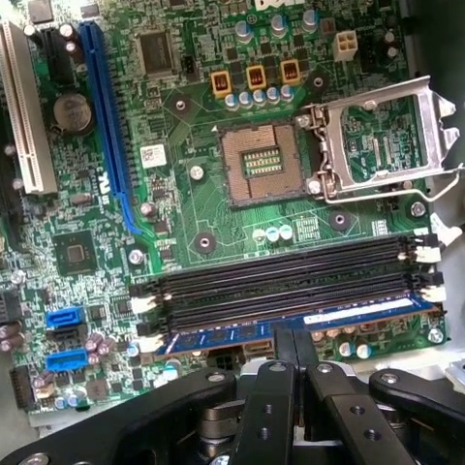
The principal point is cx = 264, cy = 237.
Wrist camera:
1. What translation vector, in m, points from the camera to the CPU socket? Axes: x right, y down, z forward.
-0.003, -0.041, 0.207
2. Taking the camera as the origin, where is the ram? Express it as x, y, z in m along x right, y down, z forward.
0.051, 0.037, 0.183
